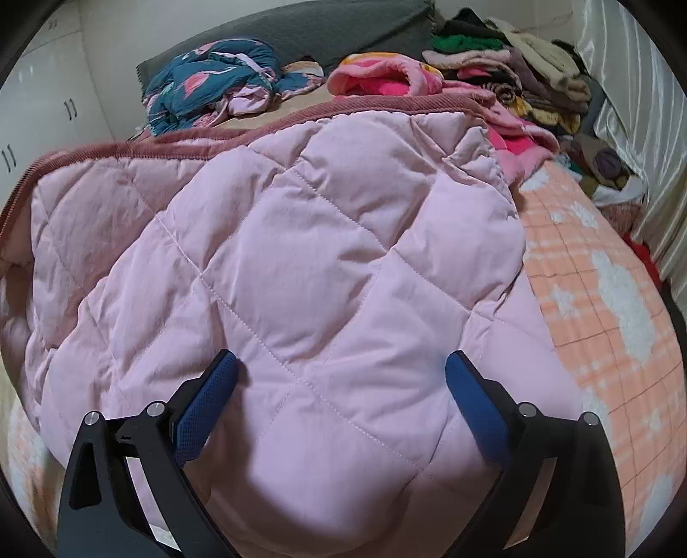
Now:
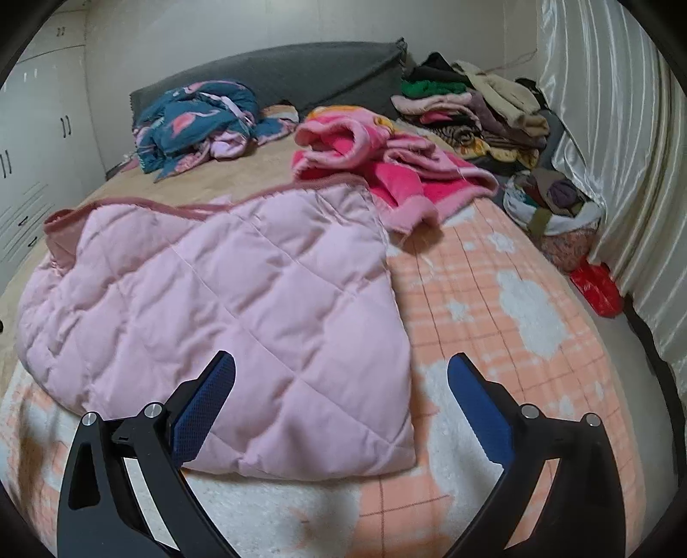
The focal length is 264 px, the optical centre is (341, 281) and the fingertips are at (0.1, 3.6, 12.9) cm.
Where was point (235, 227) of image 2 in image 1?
[267, 180]
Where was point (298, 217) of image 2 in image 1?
[387, 165]
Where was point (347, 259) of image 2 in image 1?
[480, 254]
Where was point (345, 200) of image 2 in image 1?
[463, 139]
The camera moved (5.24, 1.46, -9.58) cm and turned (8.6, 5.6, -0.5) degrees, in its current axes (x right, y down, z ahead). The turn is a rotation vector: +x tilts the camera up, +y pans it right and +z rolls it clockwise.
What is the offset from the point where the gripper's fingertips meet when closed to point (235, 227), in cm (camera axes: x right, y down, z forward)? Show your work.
In image 1: (267, 180)
Lens distortion: too large to triangulate
Depth by eye ≈ 22.3 cm
Right of the camera ≈ -9.7 cm
Down from the camera ≈ -5.0 cm
Offset = (right, down, depth) - fingertips = (-9.7, -5.0, 22.3) - (0.1, 3.6, 12.9) = (-9.8, -8.6, 9.4) cm
Between the fingers? no
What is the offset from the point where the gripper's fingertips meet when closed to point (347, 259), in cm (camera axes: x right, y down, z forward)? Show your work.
In image 1: (480, 254)
Lens distortion: too large to triangulate
Depth by eye ≈ 21.7 cm
Right of the camera = (x - centre x) * depth / focal length = (347 - 341) * 21.7 / 264 = 0.5 cm
Down from the camera = (y - centre y) * depth / focal length = (259 - 281) * 21.7 / 264 = -1.8 cm
Offset = (right, down, depth) - fingertips = (0.5, -1.8, 21.7) - (0.1, 3.6, 12.9) = (0.4, -5.4, 8.8) cm
Between the fingers? no
